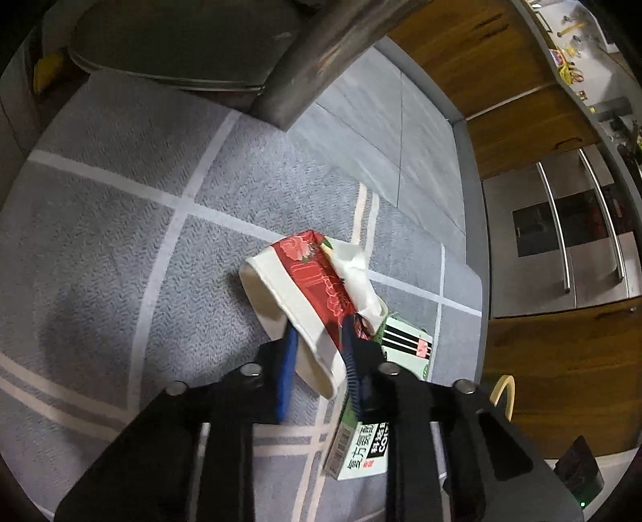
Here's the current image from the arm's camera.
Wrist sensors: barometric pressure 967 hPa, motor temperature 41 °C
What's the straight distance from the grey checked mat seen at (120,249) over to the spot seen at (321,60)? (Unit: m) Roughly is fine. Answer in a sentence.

From the grey checked mat seen at (120,249) to the spot seen at (321,60) it is 0.14 m.

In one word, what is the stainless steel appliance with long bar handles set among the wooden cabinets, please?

Oven

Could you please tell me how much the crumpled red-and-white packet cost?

Can't tell from the photo

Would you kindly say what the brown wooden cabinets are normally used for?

Storing household items

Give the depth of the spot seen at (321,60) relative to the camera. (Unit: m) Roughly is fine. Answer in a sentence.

In this image, the depth of the spot seen at (321,60) is roughly 0.10 m.

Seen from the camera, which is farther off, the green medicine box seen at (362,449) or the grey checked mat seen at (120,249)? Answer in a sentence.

Of the two, the green medicine box seen at (362,449) and the grey checked mat seen at (120,249), the farther is the green medicine box.

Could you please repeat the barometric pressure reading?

The barometric pressure reading is 967 hPa.

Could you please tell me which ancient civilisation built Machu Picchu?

The Inca

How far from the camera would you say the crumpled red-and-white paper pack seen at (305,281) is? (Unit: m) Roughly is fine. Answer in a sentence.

The crumpled red-and-white paper pack seen at (305,281) sits 0.12 m from the camera.

